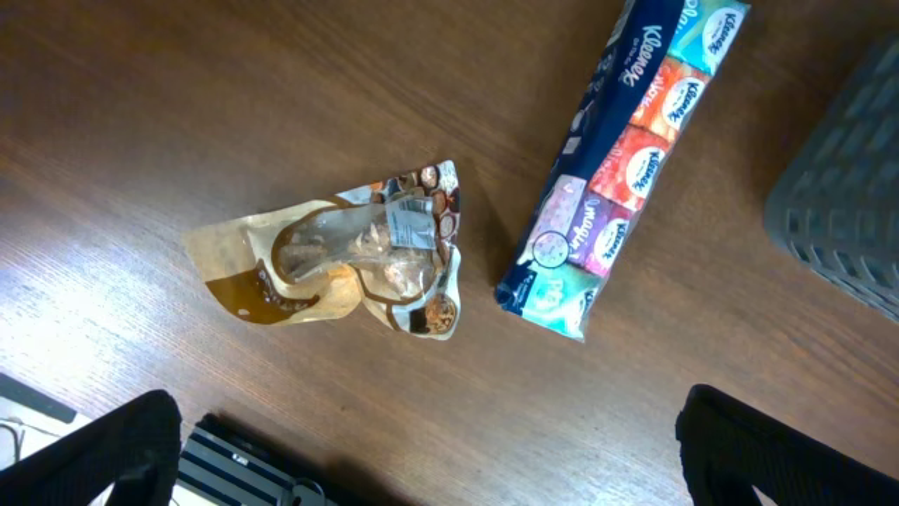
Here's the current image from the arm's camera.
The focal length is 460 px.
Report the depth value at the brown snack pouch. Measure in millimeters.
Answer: 363 millimetres
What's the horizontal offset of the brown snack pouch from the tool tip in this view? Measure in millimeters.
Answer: Left 85 millimetres
